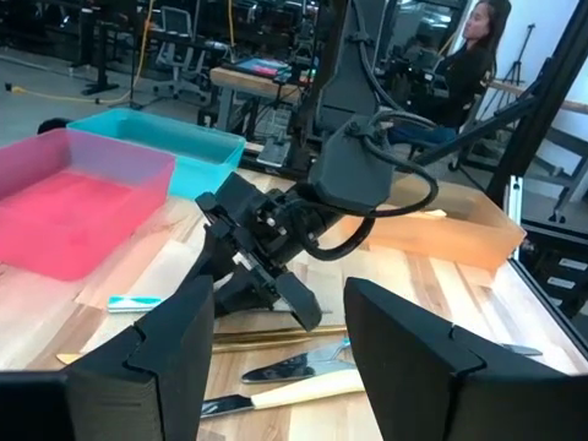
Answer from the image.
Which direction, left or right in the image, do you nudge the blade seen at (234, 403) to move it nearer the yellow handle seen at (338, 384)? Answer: right
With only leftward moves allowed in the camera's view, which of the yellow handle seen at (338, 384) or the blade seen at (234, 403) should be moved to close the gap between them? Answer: the yellow handle
